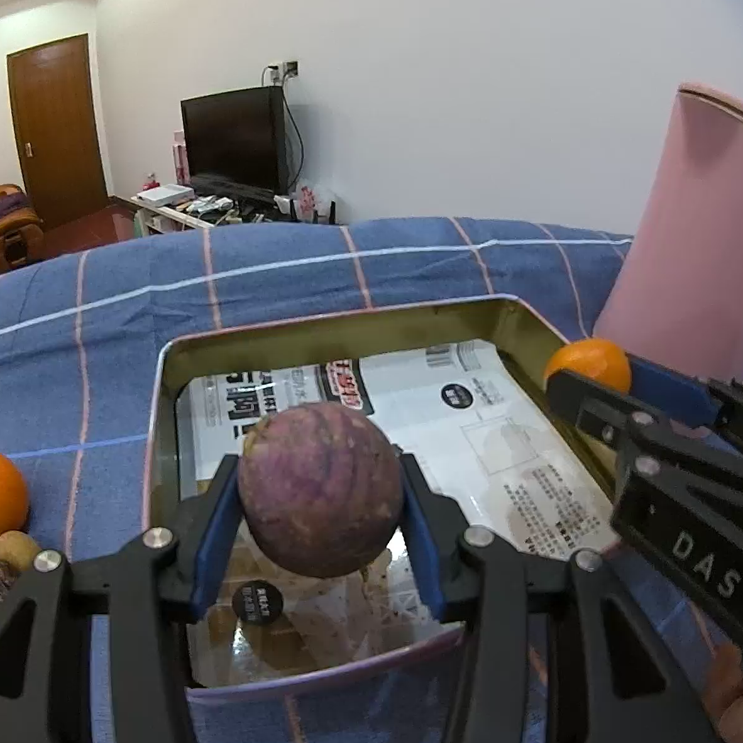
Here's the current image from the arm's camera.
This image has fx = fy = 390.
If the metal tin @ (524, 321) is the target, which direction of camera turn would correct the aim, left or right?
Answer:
Right
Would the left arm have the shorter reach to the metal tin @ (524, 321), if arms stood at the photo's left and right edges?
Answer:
No
